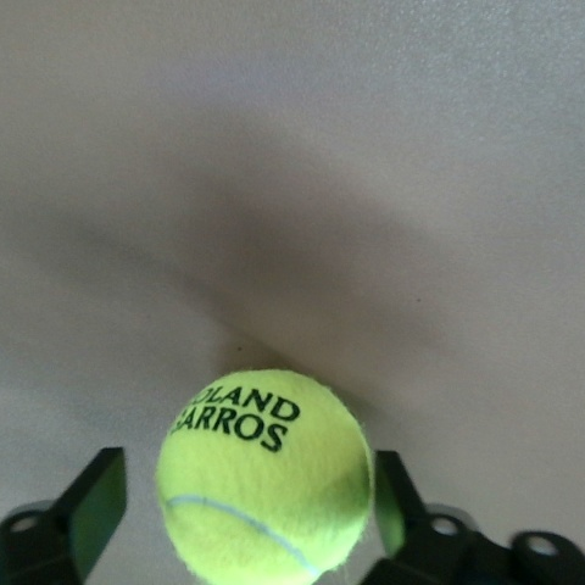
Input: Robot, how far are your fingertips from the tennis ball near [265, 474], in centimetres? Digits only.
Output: 4.6
